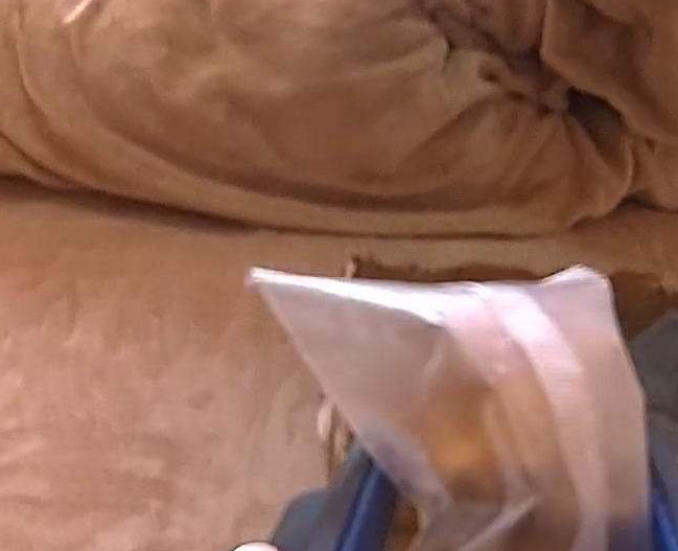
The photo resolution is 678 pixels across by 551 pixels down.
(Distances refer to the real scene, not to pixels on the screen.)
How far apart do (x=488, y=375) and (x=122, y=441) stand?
27.1cm

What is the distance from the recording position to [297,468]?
1.014ft

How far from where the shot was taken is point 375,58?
1.356 ft

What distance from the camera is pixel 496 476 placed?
3.62 inches

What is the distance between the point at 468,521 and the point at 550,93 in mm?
453

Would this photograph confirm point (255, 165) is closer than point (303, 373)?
No

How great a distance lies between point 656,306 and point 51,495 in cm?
34.5

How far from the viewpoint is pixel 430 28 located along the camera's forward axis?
431 millimetres

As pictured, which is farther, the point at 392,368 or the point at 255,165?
the point at 255,165

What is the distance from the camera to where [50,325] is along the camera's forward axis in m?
0.381

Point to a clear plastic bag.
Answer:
(501,435)

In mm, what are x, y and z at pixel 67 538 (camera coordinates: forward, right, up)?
(271, -137, -121)

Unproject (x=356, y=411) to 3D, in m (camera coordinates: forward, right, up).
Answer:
(0.097, 0.002, -0.021)

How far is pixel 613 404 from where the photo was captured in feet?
0.315

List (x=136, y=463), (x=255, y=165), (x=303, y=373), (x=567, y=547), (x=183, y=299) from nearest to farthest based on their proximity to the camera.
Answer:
(x=567, y=547) → (x=136, y=463) → (x=303, y=373) → (x=183, y=299) → (x=255, y=165)

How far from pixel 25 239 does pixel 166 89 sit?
0.507 feet

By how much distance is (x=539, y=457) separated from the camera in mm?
91

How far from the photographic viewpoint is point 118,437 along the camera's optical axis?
31.8 centimetres
